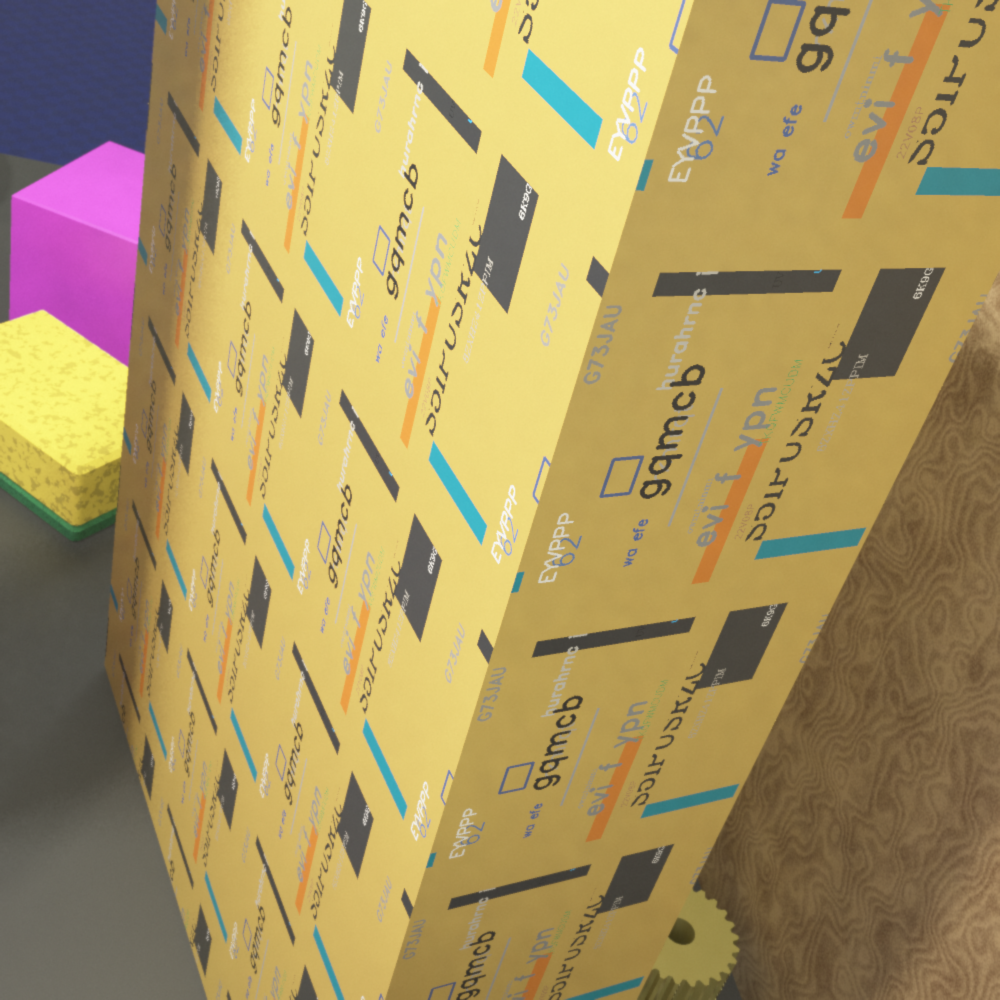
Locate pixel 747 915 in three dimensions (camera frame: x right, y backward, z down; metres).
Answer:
(0.069, -0.385, 0.115)

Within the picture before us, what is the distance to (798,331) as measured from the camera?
0.171 m

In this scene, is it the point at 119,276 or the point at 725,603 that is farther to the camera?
the point at 119,276

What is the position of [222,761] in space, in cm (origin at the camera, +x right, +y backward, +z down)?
(-6.3, -31.5, 5.9)

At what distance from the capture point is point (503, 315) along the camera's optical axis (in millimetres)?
175

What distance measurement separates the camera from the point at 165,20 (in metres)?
0.301

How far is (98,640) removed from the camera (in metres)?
0.437

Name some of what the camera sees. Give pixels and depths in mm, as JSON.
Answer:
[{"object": "sponge", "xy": [60, 424], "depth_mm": 467}]

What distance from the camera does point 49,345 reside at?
50.2cm

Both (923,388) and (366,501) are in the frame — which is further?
(366,501)

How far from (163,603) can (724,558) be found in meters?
0.196

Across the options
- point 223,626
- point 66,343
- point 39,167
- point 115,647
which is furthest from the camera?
point 39,167

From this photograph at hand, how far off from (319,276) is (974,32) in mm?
115

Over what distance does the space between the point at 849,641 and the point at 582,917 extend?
12.6 cm

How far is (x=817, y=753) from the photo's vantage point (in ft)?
1.160

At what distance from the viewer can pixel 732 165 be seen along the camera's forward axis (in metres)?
0.150

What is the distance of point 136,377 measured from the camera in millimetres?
356

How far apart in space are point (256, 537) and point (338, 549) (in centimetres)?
4.6
